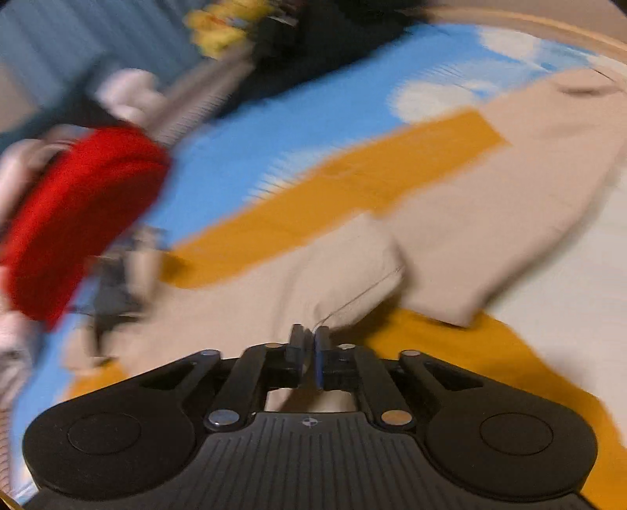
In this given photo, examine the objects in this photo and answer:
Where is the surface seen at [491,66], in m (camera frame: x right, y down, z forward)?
(0.296, -0.328, 0.338)

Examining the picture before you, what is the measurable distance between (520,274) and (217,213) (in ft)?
1.290

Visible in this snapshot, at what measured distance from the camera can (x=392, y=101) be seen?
1.281ft

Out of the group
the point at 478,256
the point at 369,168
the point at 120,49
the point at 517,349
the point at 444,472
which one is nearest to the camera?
the point at 444,472

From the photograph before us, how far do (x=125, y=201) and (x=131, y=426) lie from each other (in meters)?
0.655

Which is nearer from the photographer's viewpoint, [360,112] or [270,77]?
[360,112]

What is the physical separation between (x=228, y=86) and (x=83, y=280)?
0.839 meters

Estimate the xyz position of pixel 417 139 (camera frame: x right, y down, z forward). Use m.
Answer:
(0.117, -0.139, 0.294)

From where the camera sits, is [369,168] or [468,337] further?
[369,168]

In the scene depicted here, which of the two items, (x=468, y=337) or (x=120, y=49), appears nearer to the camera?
(x=468, y=337)

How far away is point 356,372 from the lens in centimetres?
8.7

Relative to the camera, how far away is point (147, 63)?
119.4 centimetres

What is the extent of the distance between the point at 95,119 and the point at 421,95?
0.798 m

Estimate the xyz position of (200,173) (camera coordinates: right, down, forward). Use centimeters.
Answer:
(-23.6, -18.9, 56.4)

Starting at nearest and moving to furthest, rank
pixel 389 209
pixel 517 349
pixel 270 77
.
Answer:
pixel 517 349 → pixel 389 209 → pixel 270 77

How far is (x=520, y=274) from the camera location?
0.174m

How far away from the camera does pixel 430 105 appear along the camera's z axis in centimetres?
34.1

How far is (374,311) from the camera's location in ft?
0.628

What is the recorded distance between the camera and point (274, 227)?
0.320 m

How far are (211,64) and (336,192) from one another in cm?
99.1

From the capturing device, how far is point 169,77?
130.6 cm

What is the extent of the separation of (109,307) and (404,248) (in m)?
0.381

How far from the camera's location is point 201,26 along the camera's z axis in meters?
0.886
